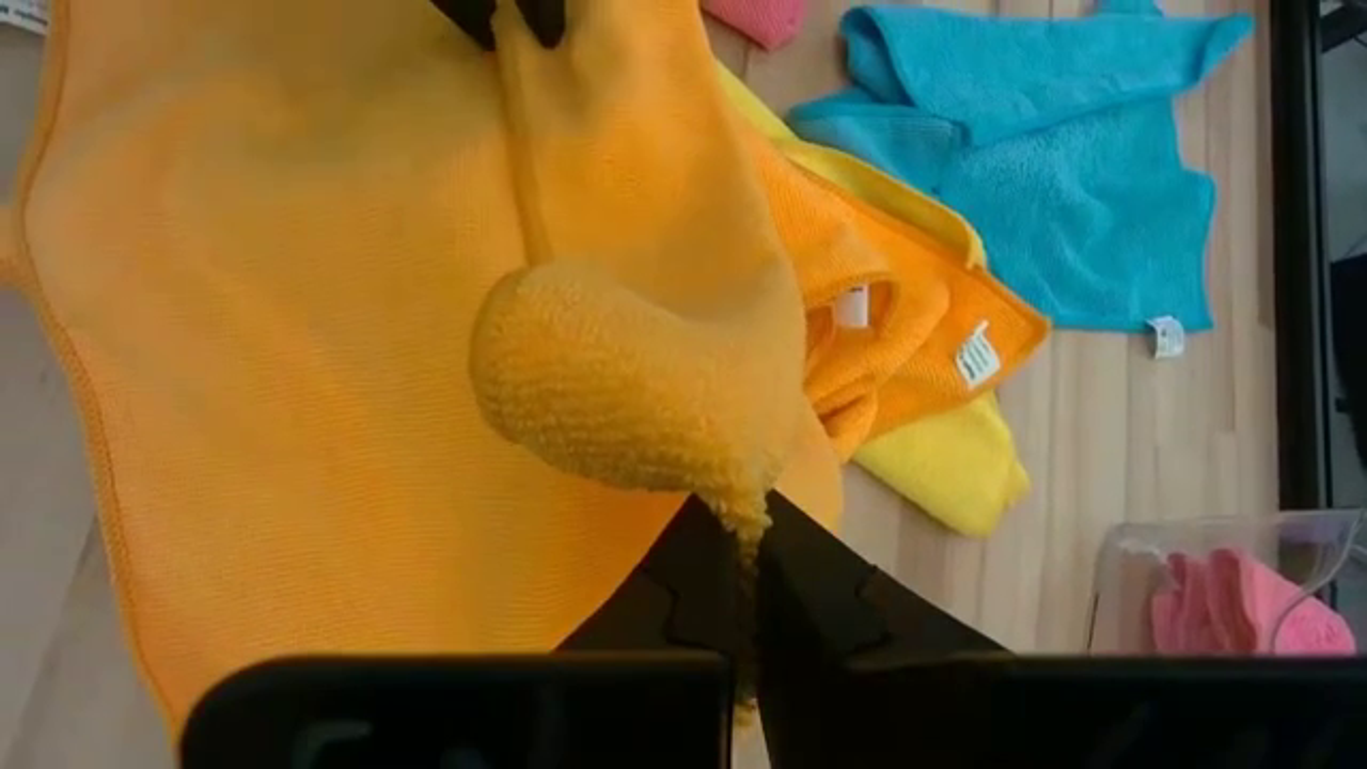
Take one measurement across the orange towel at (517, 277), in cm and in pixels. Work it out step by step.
True size: about 28.8 cm
Edge pixels: (70, 374), (861, 204)
Size in the image = sqrt((861 - 70)^2 + (374 - 204)^2) = 809 px
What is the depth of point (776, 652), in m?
0.081
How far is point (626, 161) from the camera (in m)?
0.218
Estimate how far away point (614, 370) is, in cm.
10.1
